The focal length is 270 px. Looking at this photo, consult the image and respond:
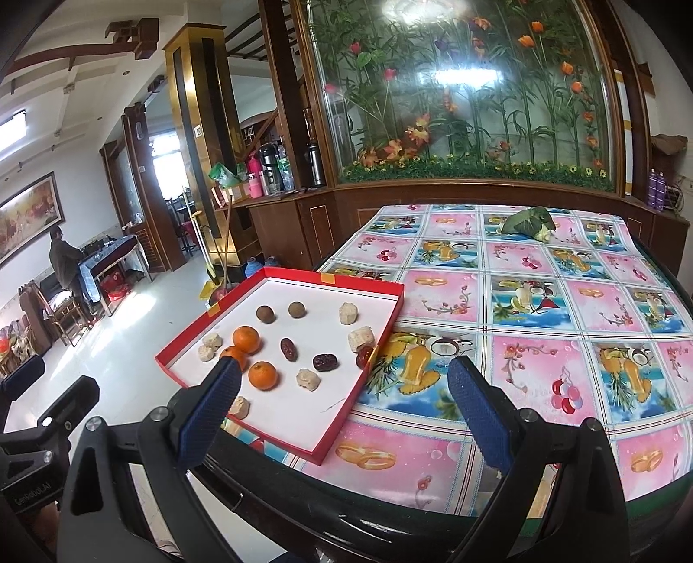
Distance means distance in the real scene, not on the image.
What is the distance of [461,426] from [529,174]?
4.688 ft

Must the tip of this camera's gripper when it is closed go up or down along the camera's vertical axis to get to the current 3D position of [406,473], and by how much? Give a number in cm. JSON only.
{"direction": "down", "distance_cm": 11.4}

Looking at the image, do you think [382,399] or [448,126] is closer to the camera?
[382,399]

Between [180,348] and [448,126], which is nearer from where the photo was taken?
[180,348]

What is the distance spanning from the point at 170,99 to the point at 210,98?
480mm

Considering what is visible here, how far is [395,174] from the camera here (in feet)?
4.609

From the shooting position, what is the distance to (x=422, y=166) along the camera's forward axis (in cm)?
133.7

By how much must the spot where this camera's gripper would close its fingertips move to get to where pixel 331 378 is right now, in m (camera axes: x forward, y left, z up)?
(0.145, 0.014, -0.062)

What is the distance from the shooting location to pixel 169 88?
1510mm

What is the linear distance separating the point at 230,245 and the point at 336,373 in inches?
82.66

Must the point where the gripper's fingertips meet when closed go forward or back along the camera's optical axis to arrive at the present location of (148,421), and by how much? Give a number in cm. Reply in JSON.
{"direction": "back", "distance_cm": 7.2}

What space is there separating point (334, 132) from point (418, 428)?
5.379 feet

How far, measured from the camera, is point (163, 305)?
229.0 centimetres

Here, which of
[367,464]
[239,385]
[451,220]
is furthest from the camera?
[451,220]

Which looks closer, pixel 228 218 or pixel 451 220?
pixel 451 220

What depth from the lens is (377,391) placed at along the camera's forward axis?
0.835 ft

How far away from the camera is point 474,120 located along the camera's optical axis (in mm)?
1089

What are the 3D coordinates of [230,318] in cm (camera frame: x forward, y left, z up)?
(38.8, 17.6, -5.2)

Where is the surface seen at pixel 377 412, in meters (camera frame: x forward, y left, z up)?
(0.231, -0.032, -0.120)

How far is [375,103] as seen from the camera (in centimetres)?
125.1

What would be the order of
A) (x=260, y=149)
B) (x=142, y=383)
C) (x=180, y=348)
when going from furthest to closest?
(x=260, y=149)
(x=142, y=383)
(x=180, y=348)

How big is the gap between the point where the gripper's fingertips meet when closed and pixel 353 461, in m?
0.127

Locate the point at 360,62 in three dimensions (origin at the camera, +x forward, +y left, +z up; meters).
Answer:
(1.126, -0.096, 1.276)

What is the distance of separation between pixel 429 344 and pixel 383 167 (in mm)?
1360

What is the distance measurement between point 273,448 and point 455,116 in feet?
5.060

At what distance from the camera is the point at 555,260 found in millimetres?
391

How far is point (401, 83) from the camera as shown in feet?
3.676
